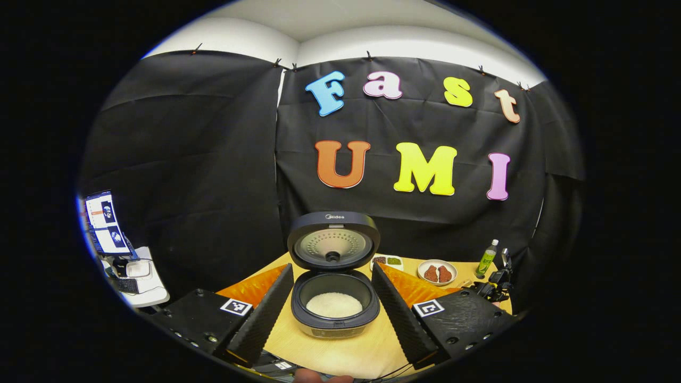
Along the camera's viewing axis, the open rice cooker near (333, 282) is 44.9 centimeters out.
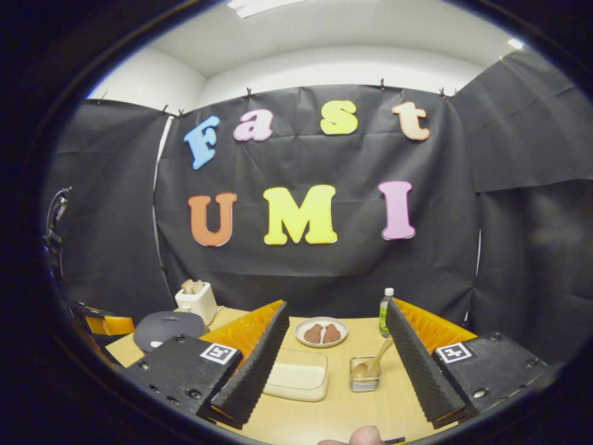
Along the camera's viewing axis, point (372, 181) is 88.1 centimeters out.
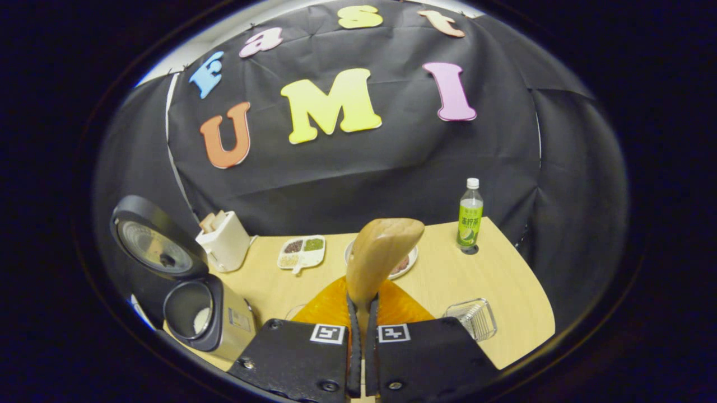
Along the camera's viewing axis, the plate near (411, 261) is 43.5 centimeters out.
